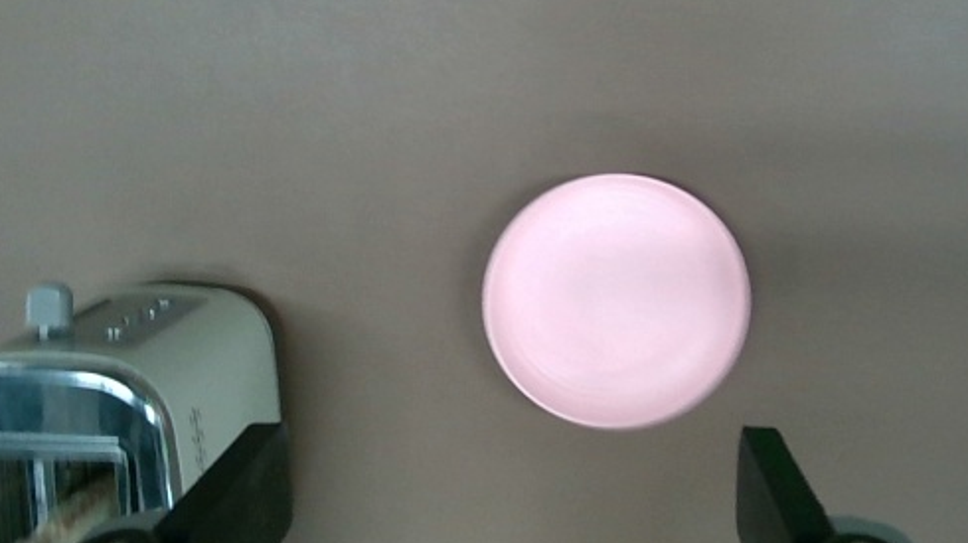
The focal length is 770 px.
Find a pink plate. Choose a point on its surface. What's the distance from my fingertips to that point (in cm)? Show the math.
Where the fingertips would meet: pixel (513, 473), depth ≈ 16.4 cm
Pink plate: pixel (615, 279), depth ≈ 59.5 cm
Forward = object depth - fingertip depth = 59.5 - 16.4 = 43.1 cm
Right of the fingertips ≈ 5.2 cm
Down from the fingertips ≈ 1.2 cm
Total distance = sqrt(forward^2 + right^2 + down^2) = sqrt(43.1^2 + 5.2^2 + 1.2^2) = 43.4 cm
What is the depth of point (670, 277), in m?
0.595
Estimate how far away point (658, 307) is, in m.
0.598
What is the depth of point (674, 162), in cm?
58.5
